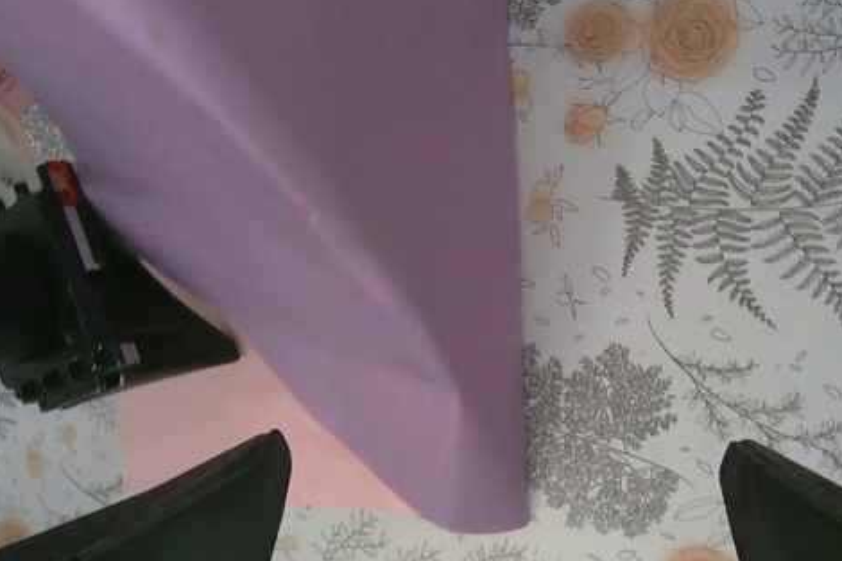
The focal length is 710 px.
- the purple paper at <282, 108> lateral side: Left
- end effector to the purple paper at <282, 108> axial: 4.3 inches
